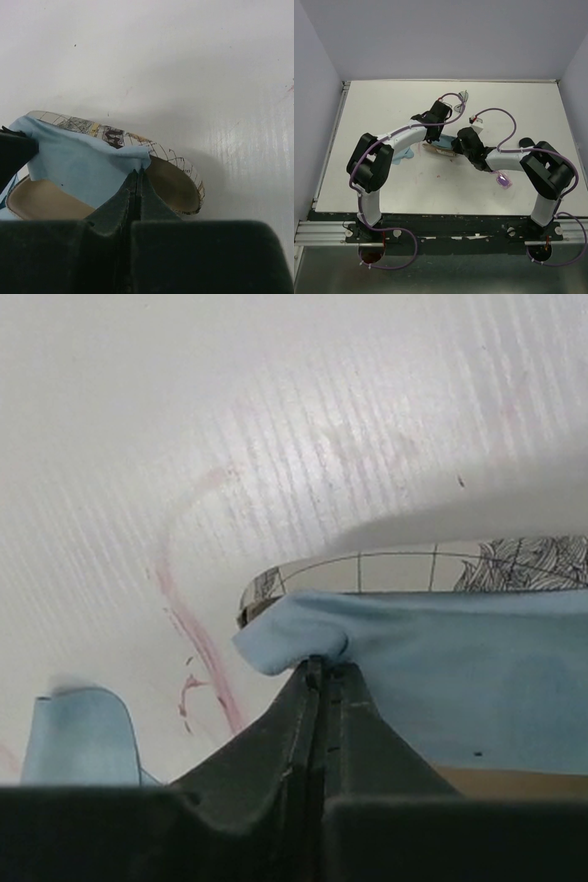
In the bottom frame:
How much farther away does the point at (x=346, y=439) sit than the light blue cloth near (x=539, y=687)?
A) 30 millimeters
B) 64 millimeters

A

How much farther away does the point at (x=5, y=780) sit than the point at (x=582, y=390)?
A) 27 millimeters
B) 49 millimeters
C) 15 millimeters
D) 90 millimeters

D

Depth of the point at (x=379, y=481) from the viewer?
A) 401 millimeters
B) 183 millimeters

B

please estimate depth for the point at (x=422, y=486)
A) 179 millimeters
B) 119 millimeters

A

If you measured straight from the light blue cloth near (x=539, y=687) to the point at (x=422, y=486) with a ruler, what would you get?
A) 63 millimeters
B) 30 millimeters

A

